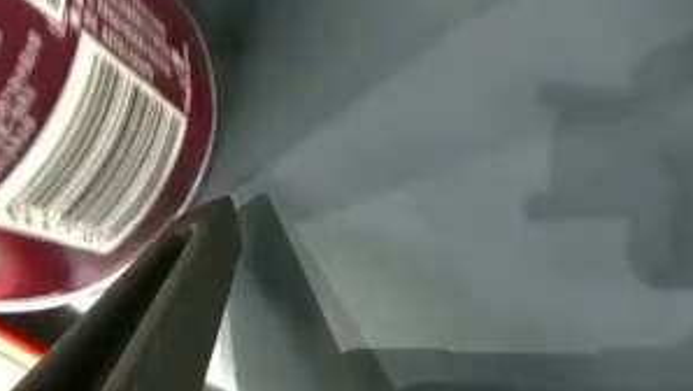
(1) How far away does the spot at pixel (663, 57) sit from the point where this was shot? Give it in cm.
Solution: The depth is 14.0 centimetres.
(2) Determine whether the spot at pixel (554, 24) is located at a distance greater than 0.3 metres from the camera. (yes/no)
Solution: No
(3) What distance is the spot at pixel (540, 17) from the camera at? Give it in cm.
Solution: It's 14.5 centimetres away.
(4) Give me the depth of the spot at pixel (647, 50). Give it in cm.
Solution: About 14.0 centimetres.
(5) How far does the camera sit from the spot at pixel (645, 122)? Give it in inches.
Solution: Close to 5.5 inches.
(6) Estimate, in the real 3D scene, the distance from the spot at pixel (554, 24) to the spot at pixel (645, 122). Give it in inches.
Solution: It comes to 1.0 inches.
